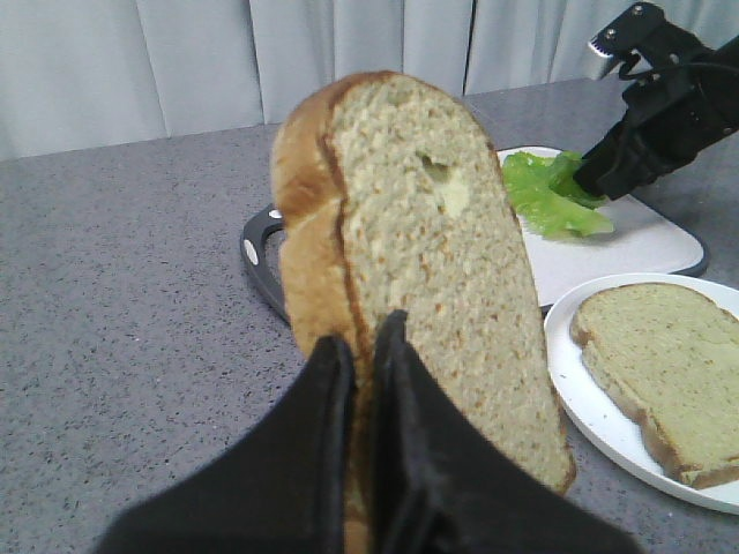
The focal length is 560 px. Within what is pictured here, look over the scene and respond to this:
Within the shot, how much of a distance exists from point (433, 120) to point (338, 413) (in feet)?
0.314

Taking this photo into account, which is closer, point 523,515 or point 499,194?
point 523,515

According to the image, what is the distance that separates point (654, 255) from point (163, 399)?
15.01 inches

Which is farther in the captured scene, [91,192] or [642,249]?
[91,192]

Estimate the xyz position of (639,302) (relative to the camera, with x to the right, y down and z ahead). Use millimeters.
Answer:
(181, 35, 384)

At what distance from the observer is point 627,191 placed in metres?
0.456

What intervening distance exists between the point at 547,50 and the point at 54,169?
0.650 metres

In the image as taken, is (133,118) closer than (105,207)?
No

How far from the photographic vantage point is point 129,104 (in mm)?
644

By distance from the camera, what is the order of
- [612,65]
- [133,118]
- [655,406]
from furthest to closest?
[133,118], [612,65], [655,406]

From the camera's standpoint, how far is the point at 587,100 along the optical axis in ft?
2.522

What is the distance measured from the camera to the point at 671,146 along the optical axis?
0.428m

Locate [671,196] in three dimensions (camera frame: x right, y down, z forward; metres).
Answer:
(0.291, -0.053, 0.551)

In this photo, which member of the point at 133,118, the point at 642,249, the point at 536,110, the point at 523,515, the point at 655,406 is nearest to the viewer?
the point at 523,515

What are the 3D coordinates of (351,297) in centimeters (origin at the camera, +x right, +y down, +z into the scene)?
(-0.4, 1.0, 12.1)

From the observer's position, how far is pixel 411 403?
0.296ft

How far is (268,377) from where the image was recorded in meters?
0.364

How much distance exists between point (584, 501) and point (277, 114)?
1.837 ft

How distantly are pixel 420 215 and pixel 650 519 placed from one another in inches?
9.23

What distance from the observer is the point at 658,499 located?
292 mm

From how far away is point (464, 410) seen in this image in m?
0.147

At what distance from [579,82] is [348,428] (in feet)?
2.743

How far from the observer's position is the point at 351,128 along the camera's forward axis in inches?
5.20
